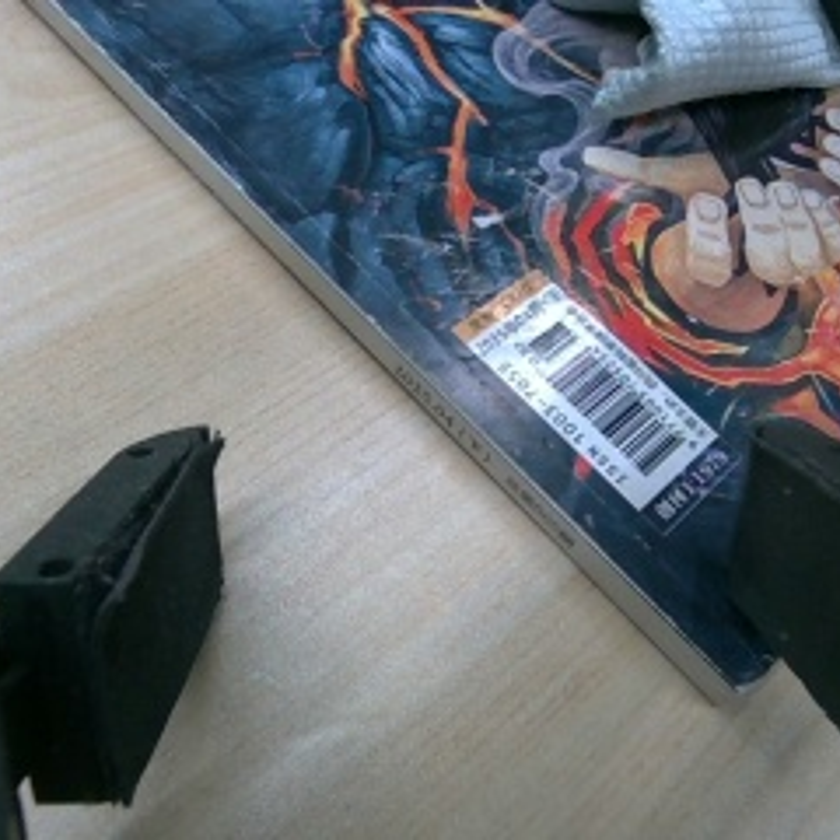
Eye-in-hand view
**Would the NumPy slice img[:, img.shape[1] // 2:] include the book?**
Yes.

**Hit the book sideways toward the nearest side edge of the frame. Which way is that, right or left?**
Right.

